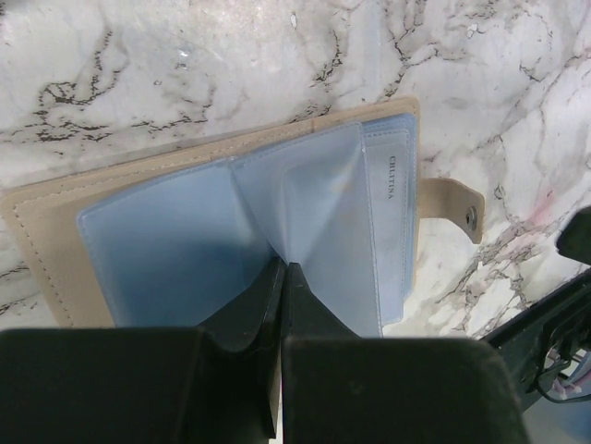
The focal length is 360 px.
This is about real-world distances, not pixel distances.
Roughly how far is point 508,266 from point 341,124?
0.199m

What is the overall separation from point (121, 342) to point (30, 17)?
9.8 cm

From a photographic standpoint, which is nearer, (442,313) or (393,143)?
(393,143)

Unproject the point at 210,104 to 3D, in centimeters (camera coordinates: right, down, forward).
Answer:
(-2.9, -4.0, 11.9)

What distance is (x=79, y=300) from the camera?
4.58 inches

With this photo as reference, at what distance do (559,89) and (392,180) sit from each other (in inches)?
6.11

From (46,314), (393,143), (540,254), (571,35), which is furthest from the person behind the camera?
(540,254)

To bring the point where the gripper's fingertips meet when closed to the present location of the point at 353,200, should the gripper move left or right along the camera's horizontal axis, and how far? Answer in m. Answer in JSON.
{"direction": "right", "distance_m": 0.029}

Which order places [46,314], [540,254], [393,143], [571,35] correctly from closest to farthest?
[46,314], [393,143], [571,35], [540,254]

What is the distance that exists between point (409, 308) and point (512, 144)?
0.387 ft

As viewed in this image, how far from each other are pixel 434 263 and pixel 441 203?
54 mm

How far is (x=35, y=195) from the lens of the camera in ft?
0.333

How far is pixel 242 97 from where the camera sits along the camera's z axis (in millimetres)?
124

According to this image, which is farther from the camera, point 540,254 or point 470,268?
point 540,254

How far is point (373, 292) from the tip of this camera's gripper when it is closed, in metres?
0.051

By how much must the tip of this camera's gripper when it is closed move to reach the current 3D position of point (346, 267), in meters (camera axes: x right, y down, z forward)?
(0.028, 0.000, 0.012)

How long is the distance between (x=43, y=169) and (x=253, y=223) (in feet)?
0.217

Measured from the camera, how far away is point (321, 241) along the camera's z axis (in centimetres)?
14.8

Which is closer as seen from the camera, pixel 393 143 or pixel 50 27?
pixel 50 27

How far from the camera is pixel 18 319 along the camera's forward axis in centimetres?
10.9

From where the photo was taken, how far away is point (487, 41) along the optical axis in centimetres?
17.9

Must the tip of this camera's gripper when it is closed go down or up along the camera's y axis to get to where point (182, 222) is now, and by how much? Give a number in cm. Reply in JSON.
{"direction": "up", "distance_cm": 2.0}

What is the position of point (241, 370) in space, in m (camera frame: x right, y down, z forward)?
(-0.008, 0.020, 0.049)

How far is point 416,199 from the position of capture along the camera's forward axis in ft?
0.587

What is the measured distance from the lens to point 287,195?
0.439 ft

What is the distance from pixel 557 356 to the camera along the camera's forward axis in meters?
0.372

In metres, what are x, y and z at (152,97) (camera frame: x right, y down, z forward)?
(-0.044, -0.039, 0.109)
